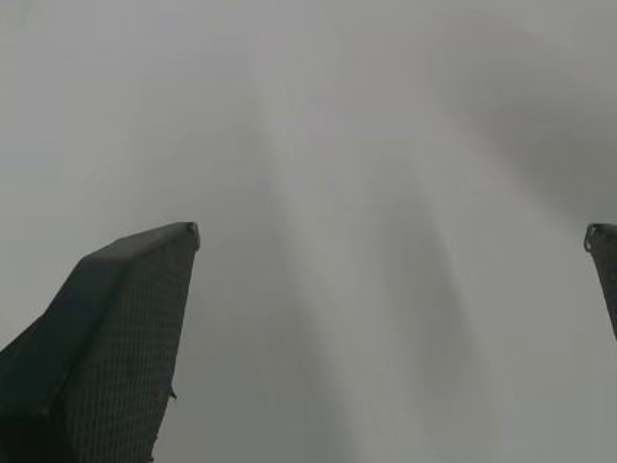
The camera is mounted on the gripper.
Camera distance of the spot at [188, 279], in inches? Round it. I'd say 4 inches.
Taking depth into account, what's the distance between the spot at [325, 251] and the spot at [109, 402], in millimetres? I get 139 millimetres.
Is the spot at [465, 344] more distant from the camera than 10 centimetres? Yes.
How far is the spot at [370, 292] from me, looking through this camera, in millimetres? About 192 millimetres.
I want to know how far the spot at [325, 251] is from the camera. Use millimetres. Looks like 204 millimetres.
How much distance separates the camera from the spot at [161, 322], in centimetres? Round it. Its depth is about 9 centimetres.
